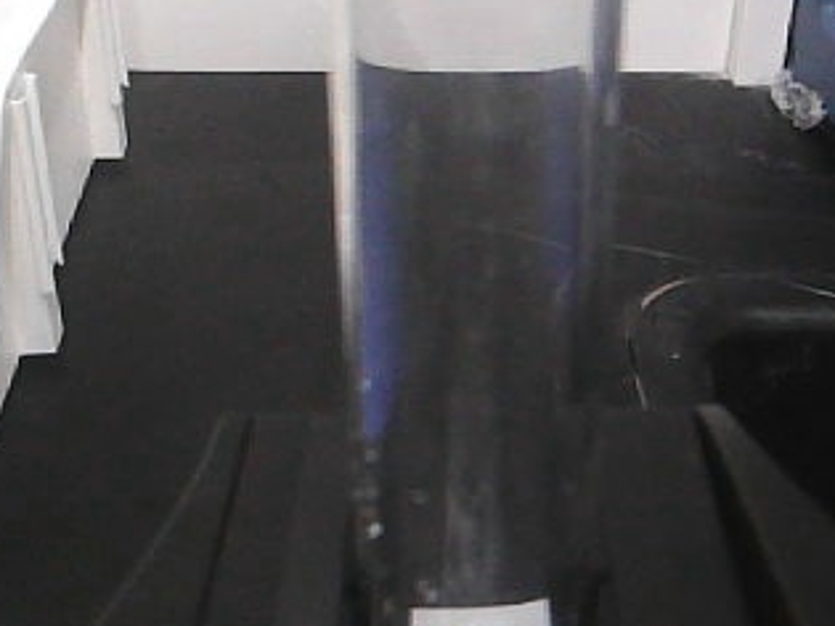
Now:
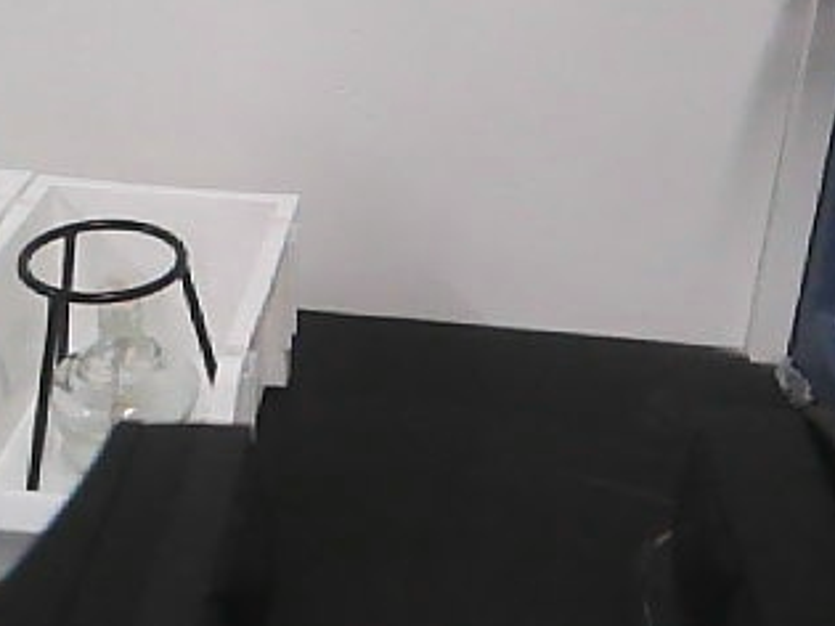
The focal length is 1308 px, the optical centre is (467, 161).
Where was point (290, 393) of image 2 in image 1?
[125, 166]
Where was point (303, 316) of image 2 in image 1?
[144, 74]
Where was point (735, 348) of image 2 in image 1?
[714, 72]
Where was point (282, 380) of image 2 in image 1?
[115, 149]
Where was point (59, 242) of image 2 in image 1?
out of view
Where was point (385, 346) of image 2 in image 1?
[258, 102]
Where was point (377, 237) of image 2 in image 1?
out of view
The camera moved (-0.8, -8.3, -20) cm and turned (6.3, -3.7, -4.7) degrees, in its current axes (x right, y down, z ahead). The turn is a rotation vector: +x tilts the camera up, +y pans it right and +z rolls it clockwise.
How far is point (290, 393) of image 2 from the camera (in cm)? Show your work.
Same point in image 1: (125, 166)
Lens distortion: small
Corrected for the turn = (125, 166) rotated by (-6.3, 3.7, 4.7) degrees = (207, 285)
Parallax in y = 285 - 393 = -108 px
Pixels from centre = 285 - 161 = 124 px
Depth = (focal length * move down - pixels from centre * move ahead) / parallax = (1308 * (-8.3) - 124 * (-20)) / (-108) = (-10856.4 - (-2480)) / (-108) = -8376.4 / (-108) = 77.6 cm
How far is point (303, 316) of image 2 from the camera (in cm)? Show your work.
Same point in image 1: (144, 74)
Lens distortion: small
Corrected for the turn = (144, 74) rotated by (-6.3, 3.7, 4.7) degrees = (235, 196)
Parallax in y = 196 - 316 = -120 px
Pixels from centre = 196 - 161 = 35 px
Depth = (focal length * move down - pixels from centre * move ahead) / parallax = (1308 * (-8.3) - 35 * (-20)) / (-120) = (-10856.4 - (-700)) / (-120) = -10156.4 / (-120) = 84.6 cm
